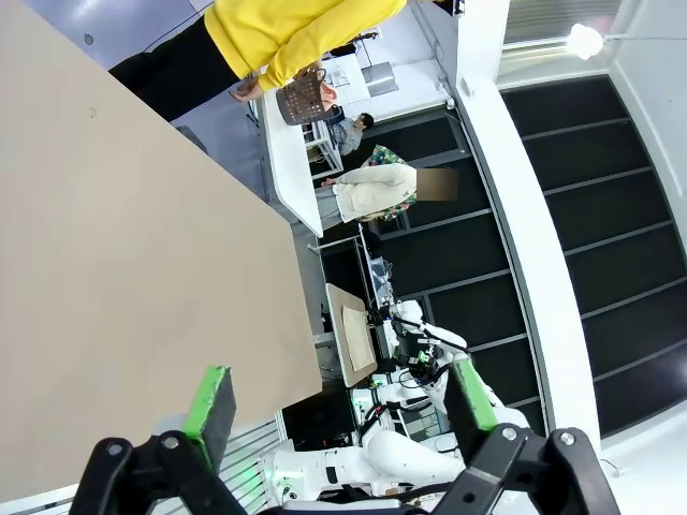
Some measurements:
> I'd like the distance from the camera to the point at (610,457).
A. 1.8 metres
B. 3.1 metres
B.
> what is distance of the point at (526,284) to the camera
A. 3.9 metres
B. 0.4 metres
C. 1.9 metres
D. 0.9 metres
A.
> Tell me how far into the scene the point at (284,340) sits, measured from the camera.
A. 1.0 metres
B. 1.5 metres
A.
